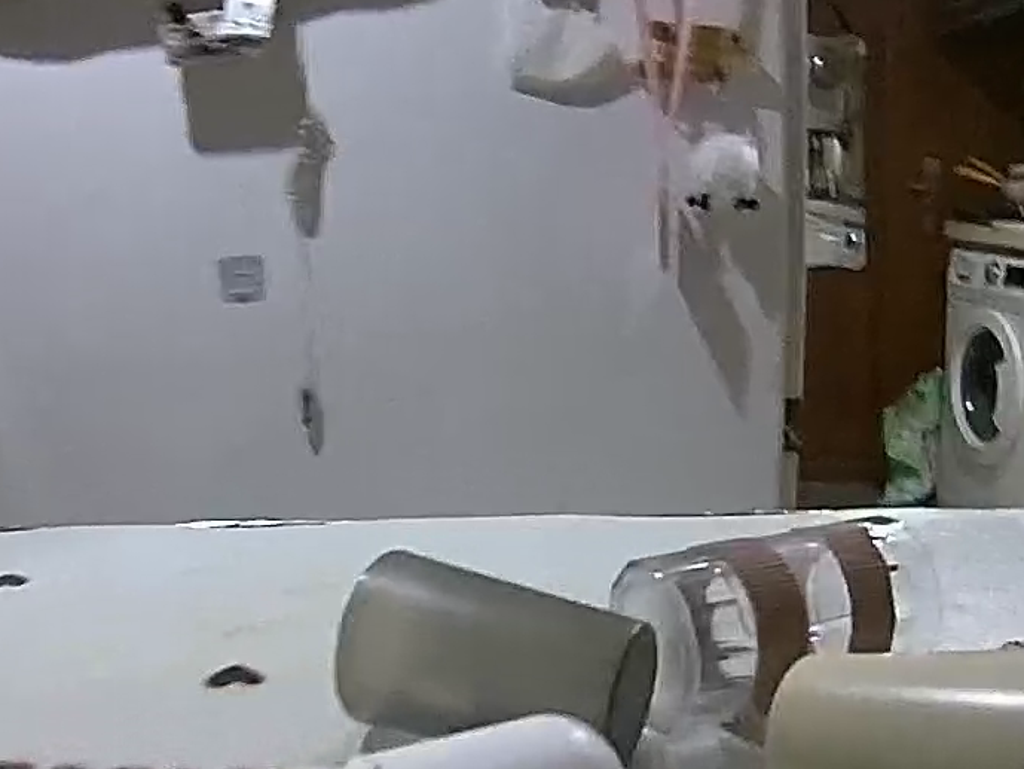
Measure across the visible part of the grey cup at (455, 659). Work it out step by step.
True size ≈ 12.2 cm
Endpoints: (337, 634), (648, 700)
Size in the image = √((648 − 337)² + (700 − 634)²) = 318 px
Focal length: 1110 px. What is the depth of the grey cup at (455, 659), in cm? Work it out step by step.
Distance from the camera = focal length × true size / size in the image = 1110 × 12.2 / 318 = 42.6 cm
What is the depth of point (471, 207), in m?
1.255
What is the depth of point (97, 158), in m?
1.218
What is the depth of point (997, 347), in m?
2.811
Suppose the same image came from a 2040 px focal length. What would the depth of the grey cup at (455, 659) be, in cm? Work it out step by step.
Distance from the camera = focal length × true size / size in the image = 2040 × 12.2 / 318 = 78.3 cm
